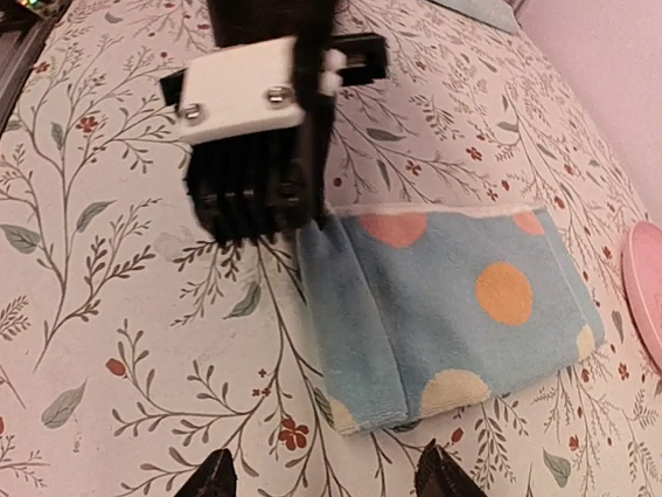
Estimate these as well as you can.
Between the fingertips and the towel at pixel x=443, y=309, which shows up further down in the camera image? The fingertips are further down in the camera image.
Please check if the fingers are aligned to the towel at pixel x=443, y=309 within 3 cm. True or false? False
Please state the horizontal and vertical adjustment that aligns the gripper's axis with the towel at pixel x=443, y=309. It's 7.0 cm right and 3.2 cm down in the gripper's frame.
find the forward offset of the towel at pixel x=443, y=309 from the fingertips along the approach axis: It's 12.8 cm.
